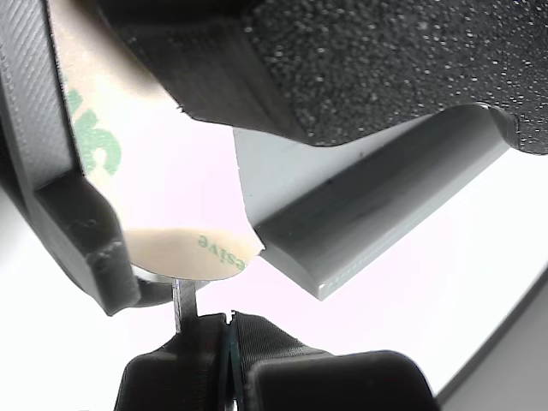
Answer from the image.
* **the spot at pixel (249, 290) camera depth:** 240 millimeters
* **depth reading for the spot at pixel (342, 343):** 334 millimeters
* **the spot at pixel (387, 282)–the spot at pixel (384, 276) distance:** 8 millimeters
* **the spot at pixel (302, 322) vs the spot at pixel (480, 192) nearer:** The spot at pixel (302, 322)
* **depth reading for the spot at pixel (425, 287):** 390 millimeters
* **the spot at pixel (302, 322) / the spot at pixel (425, 287) distance:** 136 millimeters
* **depth at the spot at pixel (384, 276):** 330 millimeters
* **depth at the spot at pixel (387, 282):** 337 millimeters
